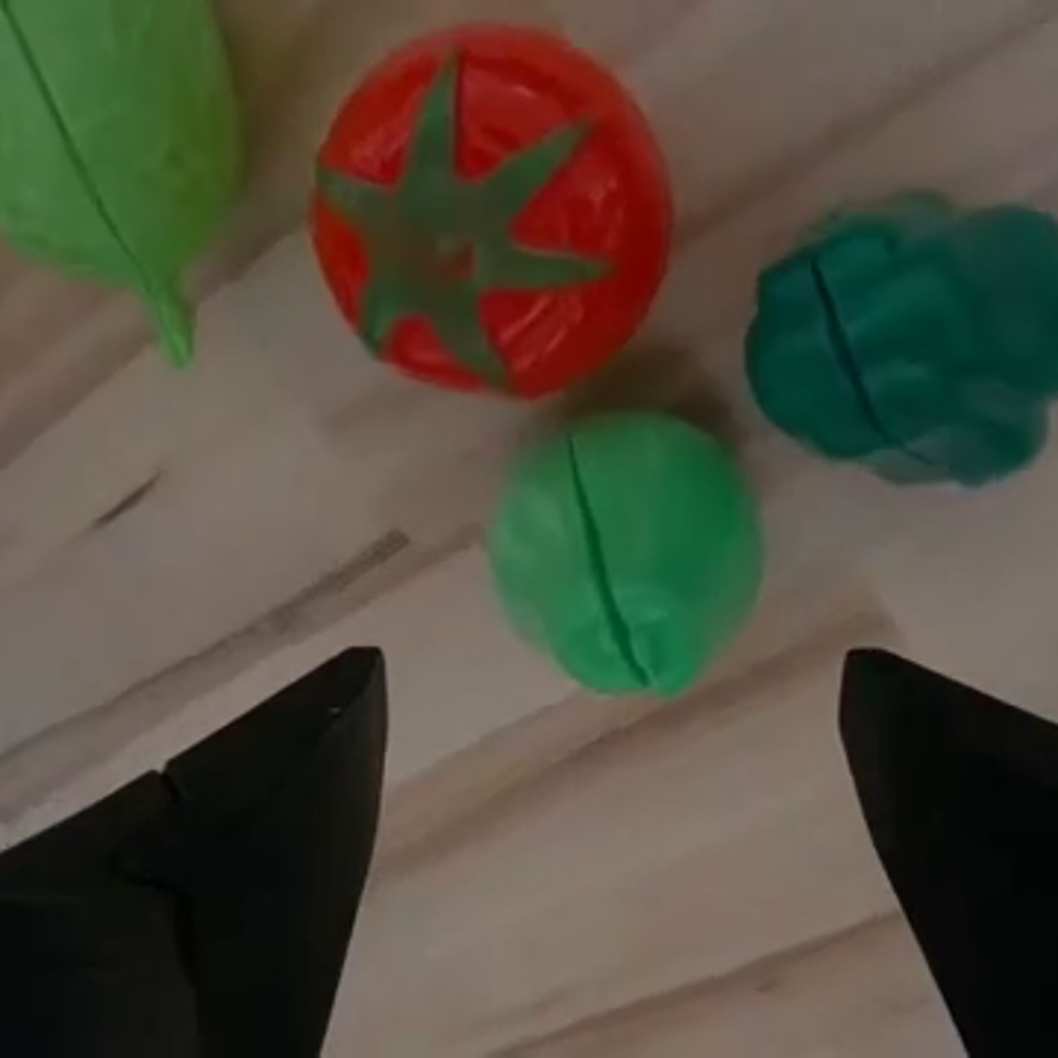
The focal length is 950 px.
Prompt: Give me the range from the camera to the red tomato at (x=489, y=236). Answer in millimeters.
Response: About 128 mm.

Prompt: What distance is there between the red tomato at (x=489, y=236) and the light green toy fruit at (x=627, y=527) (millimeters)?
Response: Somewhere around 47 mm.

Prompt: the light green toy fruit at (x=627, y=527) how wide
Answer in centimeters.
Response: My estimate is 4.5 cm.

